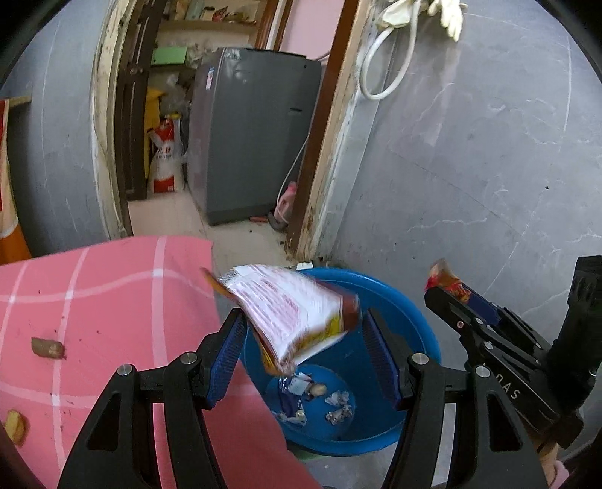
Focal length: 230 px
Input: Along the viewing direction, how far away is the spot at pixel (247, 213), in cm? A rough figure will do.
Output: 116
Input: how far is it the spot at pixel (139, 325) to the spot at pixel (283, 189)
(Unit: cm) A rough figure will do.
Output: 109
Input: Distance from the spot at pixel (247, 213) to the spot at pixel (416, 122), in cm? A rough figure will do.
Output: 90
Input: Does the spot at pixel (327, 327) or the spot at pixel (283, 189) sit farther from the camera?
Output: spot at pixel (283, 189)
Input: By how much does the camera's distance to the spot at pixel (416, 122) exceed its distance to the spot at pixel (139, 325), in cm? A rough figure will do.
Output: 43
